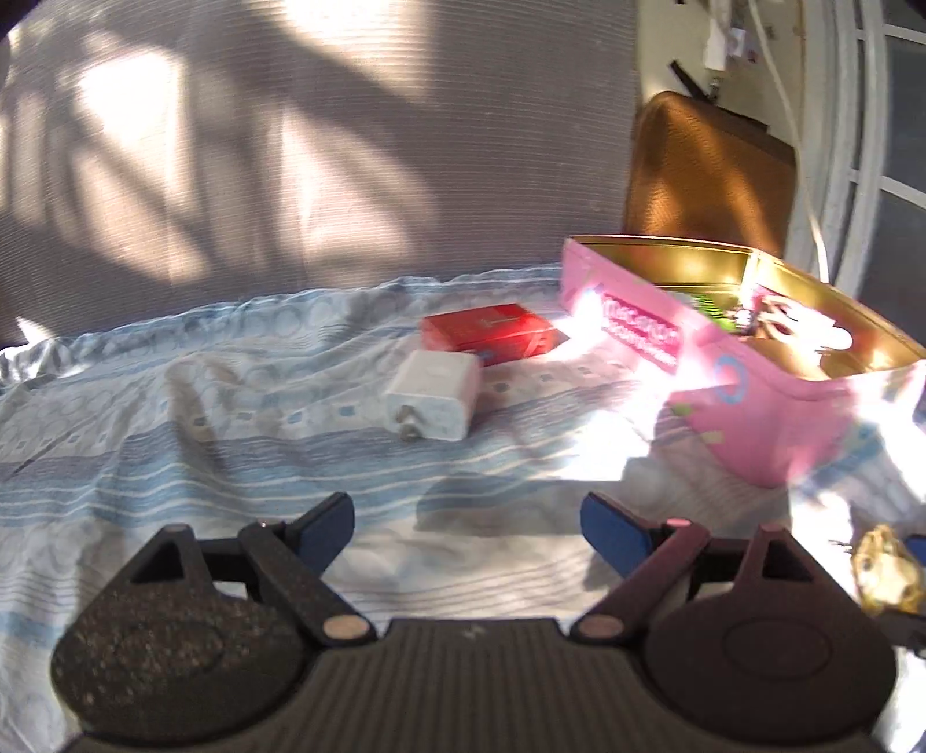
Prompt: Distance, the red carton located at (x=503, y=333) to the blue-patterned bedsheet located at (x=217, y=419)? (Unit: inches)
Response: about 8.2 inches

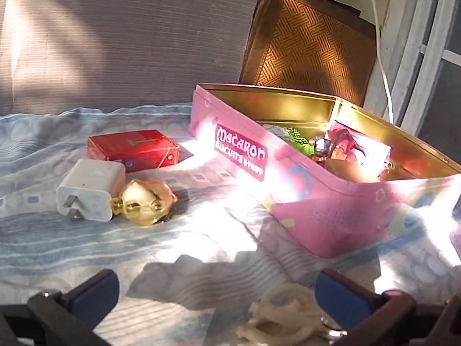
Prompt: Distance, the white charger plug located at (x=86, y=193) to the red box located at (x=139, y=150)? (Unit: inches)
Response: about 4.1 inches

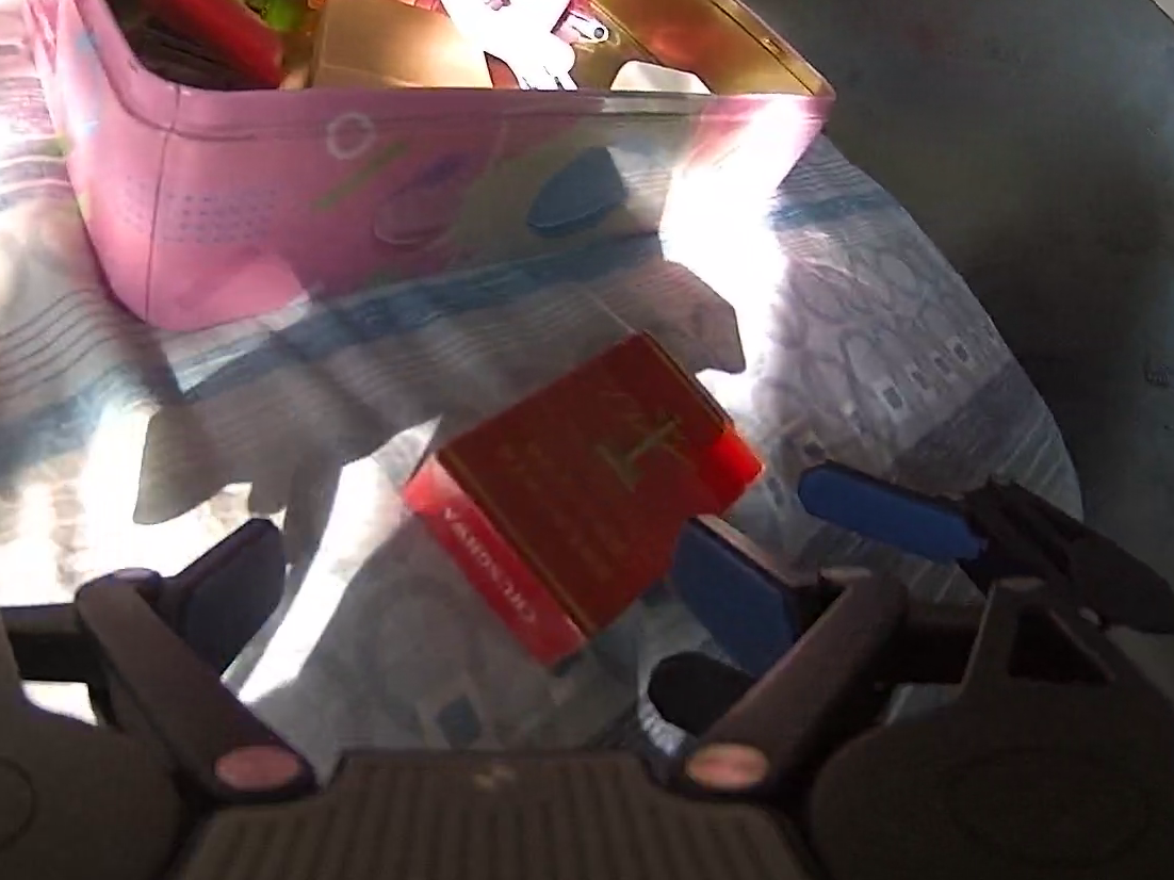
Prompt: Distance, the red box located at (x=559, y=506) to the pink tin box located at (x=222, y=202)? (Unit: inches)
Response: about 4.1 inches

